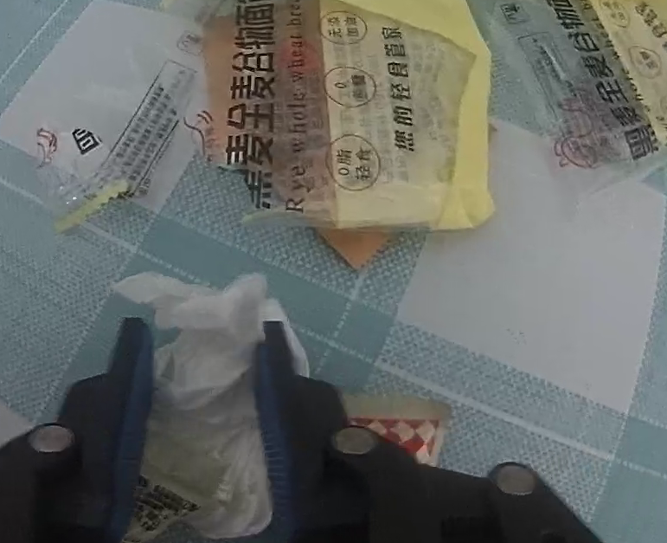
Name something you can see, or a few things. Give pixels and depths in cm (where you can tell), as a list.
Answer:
- clear wrapper (123, 142)
- crumpled white tissue (208, 377): 11.1 cm

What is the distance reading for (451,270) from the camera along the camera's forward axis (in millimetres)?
143

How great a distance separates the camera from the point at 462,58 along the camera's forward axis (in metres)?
0.14

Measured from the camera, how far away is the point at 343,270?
0.467 ft

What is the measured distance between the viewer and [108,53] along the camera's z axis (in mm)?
164

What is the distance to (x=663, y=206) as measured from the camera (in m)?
0.15

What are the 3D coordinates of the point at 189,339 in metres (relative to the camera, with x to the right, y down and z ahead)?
(-0.032, 0.016, 0.115)

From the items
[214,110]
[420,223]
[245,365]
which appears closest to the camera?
[245,365]

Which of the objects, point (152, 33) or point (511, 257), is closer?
point (511, 257)

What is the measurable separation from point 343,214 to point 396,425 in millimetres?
51

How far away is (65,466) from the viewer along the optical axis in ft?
0.23

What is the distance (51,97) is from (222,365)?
0.12 m

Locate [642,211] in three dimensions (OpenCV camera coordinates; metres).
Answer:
(0.100, -0.015, 0.150)

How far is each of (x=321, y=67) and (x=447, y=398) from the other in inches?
3.58

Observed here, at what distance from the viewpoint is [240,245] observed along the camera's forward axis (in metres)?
0.14

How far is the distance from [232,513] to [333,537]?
0.149ft

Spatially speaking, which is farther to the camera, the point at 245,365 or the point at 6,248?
the point at 6,248

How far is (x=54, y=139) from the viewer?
13.5cm
